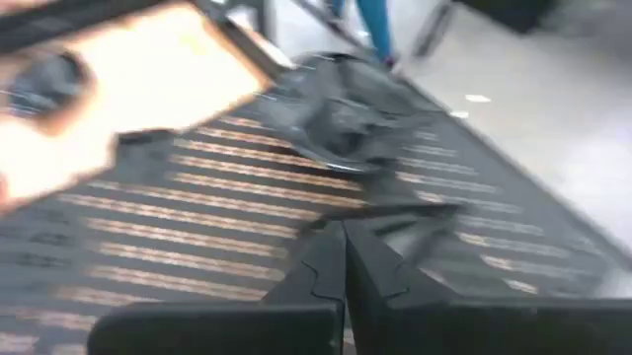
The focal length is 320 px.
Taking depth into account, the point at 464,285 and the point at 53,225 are 38.6 centimetres apart.
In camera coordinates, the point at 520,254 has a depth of 30.7 centimetres.
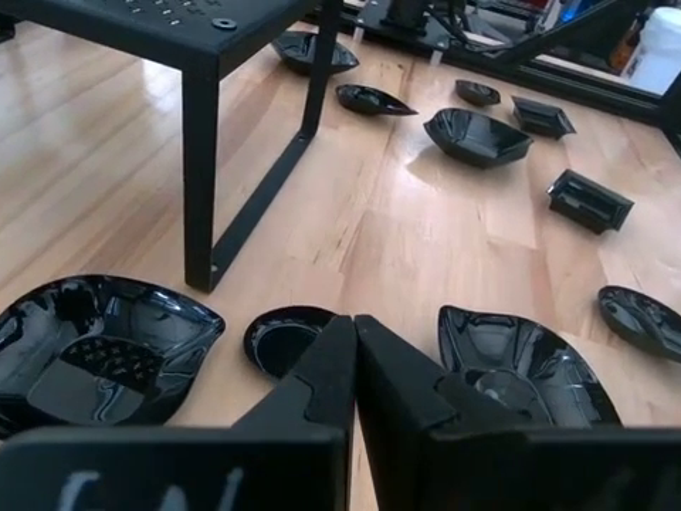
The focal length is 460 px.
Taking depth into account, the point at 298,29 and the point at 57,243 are 45.2 centimetres apart.
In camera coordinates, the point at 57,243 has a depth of 25.6 centimetres.
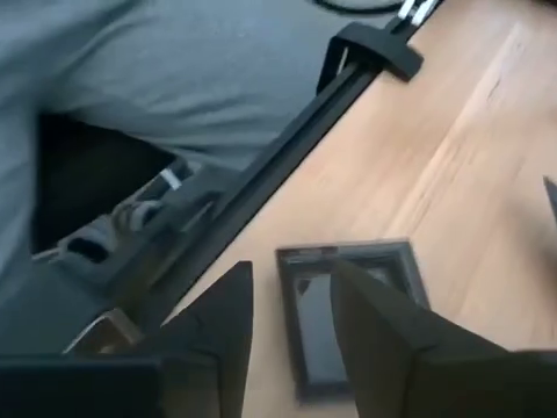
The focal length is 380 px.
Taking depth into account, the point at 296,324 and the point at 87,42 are 33.2 centimetres apart.
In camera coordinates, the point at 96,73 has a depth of 34.2 centimetres.
